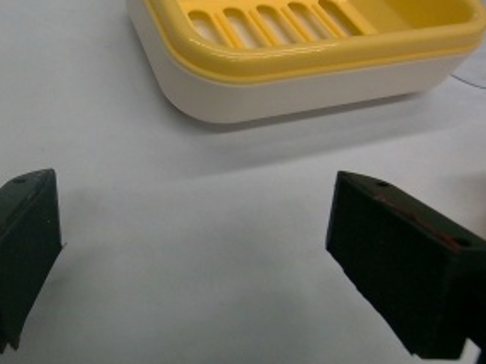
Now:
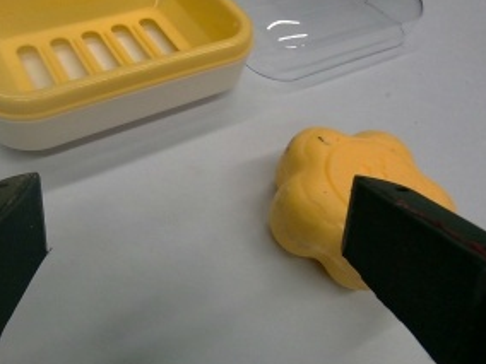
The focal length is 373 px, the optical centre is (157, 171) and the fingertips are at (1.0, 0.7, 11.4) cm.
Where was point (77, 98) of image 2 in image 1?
[294, 65]
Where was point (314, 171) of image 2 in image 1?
out of view
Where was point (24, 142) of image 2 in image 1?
[215, 111]
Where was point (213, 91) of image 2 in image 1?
[416, 87]
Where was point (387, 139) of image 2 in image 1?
out of view
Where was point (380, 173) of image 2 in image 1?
out of view
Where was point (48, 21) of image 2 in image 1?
out of view
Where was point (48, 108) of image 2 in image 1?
[262, 72]
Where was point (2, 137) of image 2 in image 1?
[188, 102]
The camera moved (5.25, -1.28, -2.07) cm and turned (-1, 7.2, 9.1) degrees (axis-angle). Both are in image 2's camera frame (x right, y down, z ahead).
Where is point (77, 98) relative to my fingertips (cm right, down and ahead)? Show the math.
In image 1: (294, 65)
Lens distortion: small
Corrected for the turn = (294, 65) rotated by (1, -7.2, -9.1) degrees = (226, 46)
Parallax in x = 226 - 77 = 149 px
Pixels from centre = 226 - 157 = 69 px
Depth = (focal length * move right - pixels from centre * move ahead) / parallax = (373 * 5.25 - 69 * (-2.07)) / 149 = (1958.25 - (-142.83)) / 149 = 2101.08 / 149 = 14.1 cm
Right of the camera = (x - centre x) * depth / focal length = (77 - 157) * 14.1 / 373 = -3.0 cm
Down from the camera = (y - centre y) * depth / focal length = (98 - 171) * 14.1 / 373 = -2.8 cm
Offset = (right, down, depth) - fingertips = (-3.0, -2.8, 14.1) - (1.0, 0.7, 11.4) = (-4.0, -3.5, 2.7) cm
Between the fingers? no
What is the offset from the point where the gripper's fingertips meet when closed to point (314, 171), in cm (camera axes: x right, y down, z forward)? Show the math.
In image 1: out of view, so can't triangulate
Depth ≈ 13.4 cm
Right of the camera = (x - centre x) * depth / focal length = (314 - 157) * 13.4 / 373 = 5.6 cm
Down from the camera = (y - centre y) * depth / focal length = (171 - 171) * 13.4 / 373 = 0.0 cm
Offset = (right, down, depth) - fingertips = (5.6, 0.0, 13.4) - (1.0, 0.7, 11.4) = (4.6, -0.7, 2.0) cm
Between the fingers? no
